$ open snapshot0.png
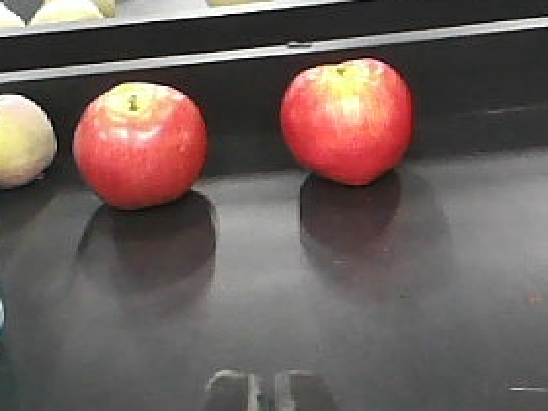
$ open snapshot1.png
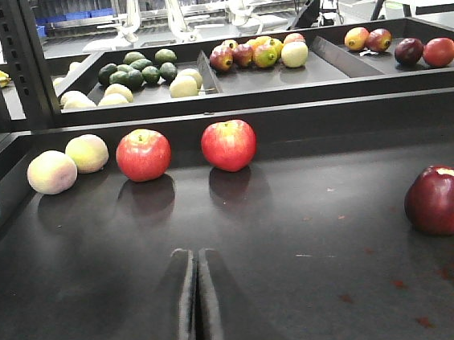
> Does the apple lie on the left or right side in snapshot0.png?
Left
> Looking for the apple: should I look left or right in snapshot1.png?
Left
